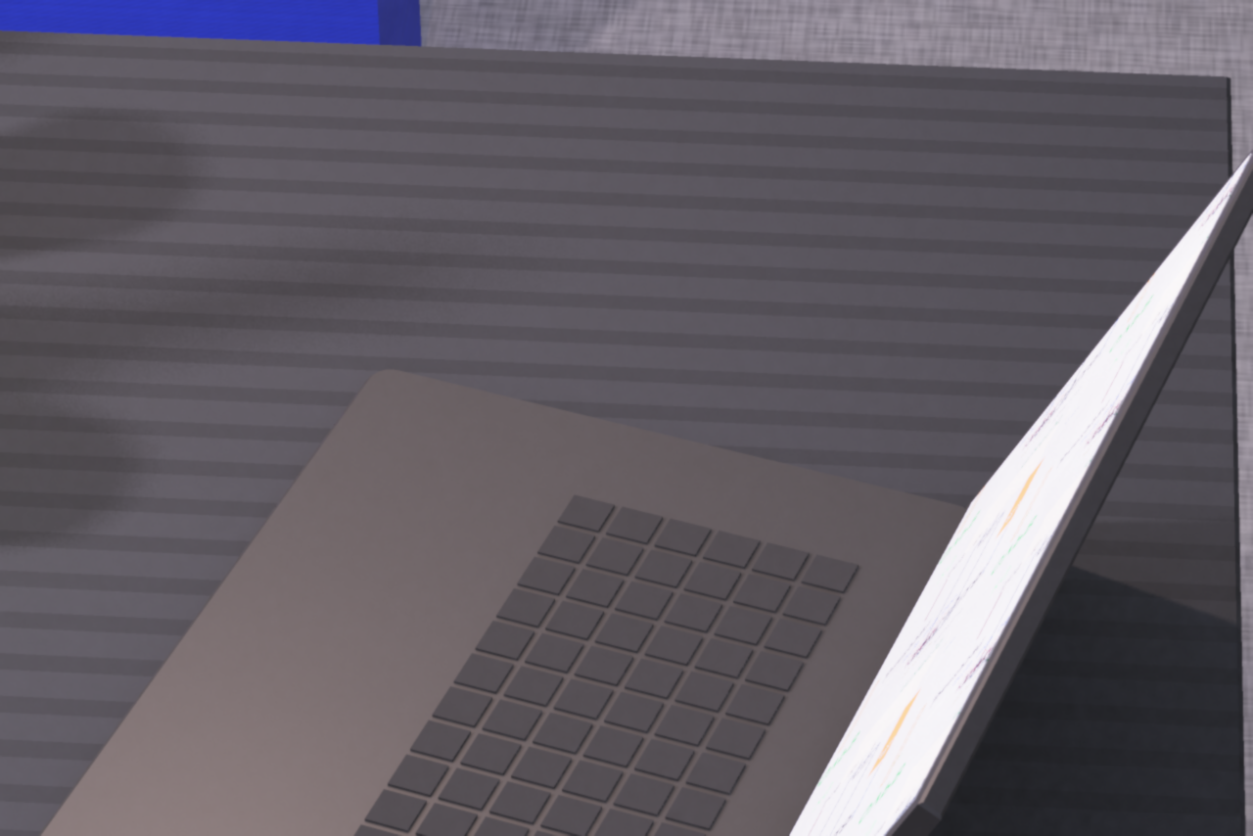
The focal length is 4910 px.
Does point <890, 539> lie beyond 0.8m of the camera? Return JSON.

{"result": true}

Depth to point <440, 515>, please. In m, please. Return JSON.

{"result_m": 1.80}

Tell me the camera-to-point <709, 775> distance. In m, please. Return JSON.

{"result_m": 1.69}

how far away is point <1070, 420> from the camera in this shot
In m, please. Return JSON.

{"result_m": 1.65}

